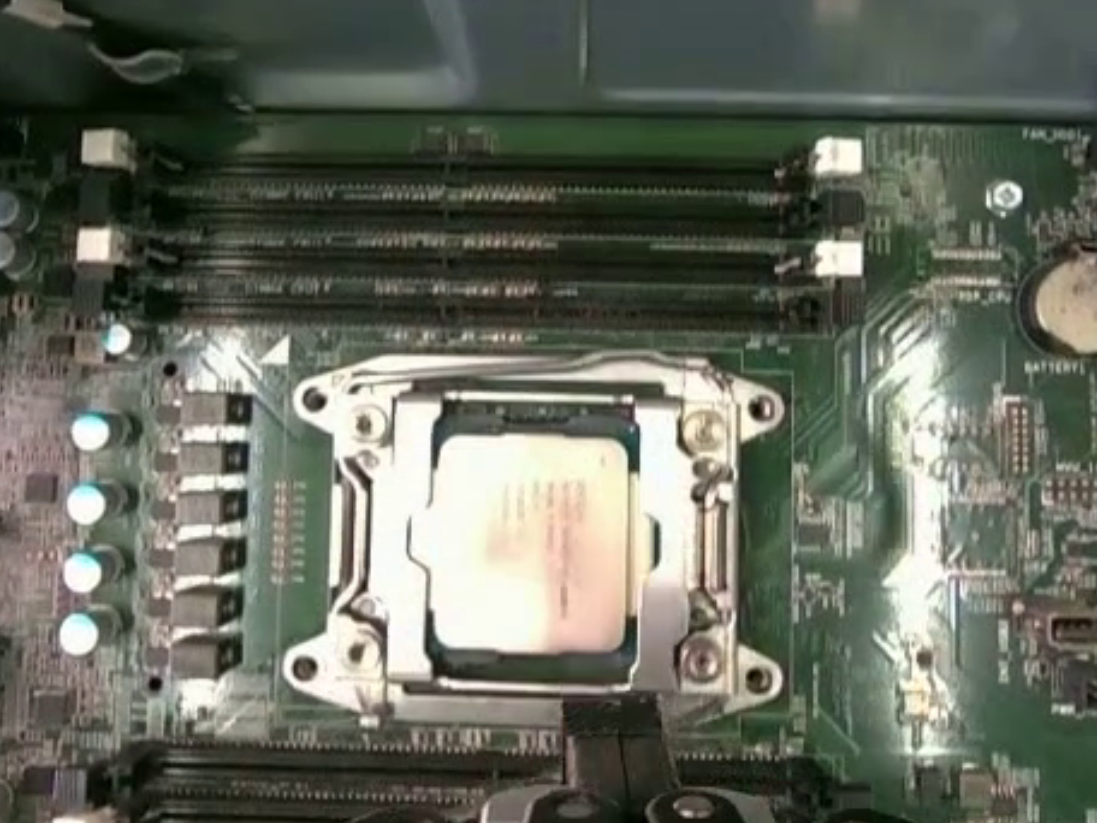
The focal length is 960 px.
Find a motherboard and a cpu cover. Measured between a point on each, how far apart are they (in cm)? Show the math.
Motherboard: at (951, 501), depth: about 19.9 cm
Cpu cover: at (525, 386), depth: about 19.9 cm
Offset in the image plane: about 9.2 cm
Depth offset = 19.9 - 19.9 = 0.0 cm
Straight-line distance = sqrt(offset in the image plane^2 + depth offset^2) = sqrt(9.2^2 + 0.0^2) = 9.2 cm
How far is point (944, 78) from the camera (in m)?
0.19
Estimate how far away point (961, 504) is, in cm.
19.9
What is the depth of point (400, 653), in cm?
19.2
